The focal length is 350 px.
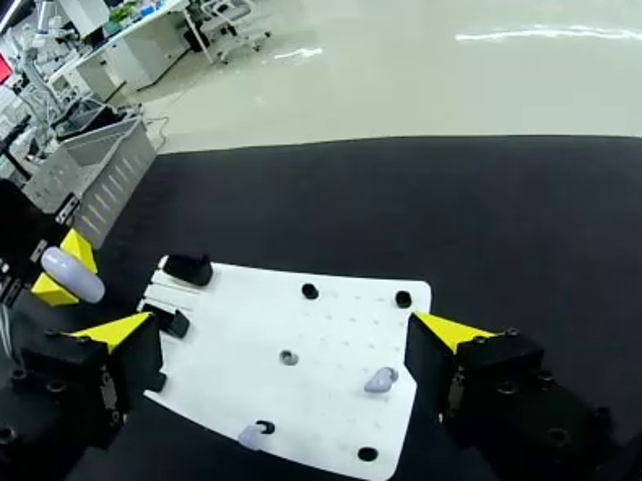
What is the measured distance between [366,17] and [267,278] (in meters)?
2.93

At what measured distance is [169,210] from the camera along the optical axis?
1.436ft

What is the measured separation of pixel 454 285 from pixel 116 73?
167.15 inches

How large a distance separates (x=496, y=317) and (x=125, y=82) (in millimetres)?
4662

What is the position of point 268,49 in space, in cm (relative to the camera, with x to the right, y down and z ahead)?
(-43.6, -165.6, 264.2)

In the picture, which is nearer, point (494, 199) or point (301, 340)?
point (301, 340)

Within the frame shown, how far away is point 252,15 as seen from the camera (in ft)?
11.52

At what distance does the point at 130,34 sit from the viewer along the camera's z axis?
2717 mm

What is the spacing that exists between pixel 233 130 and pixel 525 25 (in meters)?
2.19

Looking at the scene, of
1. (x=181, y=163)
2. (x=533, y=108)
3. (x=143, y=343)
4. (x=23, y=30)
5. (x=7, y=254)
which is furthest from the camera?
(x=23, y=30)

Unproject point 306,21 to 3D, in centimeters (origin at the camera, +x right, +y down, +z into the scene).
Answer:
(-10.8, -206.8, 279.8)

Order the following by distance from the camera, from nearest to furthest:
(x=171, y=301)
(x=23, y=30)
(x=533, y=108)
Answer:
(x=171, y=301), (x=533, y=108), (x=23, y=30)

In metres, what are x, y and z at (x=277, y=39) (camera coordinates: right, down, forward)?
(-0.378, -1.814, 2.725)

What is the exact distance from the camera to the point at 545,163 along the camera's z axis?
295 mm

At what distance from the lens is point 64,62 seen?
114.73 inches

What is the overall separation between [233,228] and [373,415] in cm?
25.0

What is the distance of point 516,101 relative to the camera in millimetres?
1392

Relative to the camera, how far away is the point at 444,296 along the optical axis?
0.26 m

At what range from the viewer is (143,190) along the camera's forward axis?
1.622 ft

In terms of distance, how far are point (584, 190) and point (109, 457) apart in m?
0.53

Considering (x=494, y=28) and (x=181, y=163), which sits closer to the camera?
(x=181, y=163)

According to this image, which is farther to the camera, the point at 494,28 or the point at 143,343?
the point at 494,28

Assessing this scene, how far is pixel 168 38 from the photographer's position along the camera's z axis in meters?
3.13
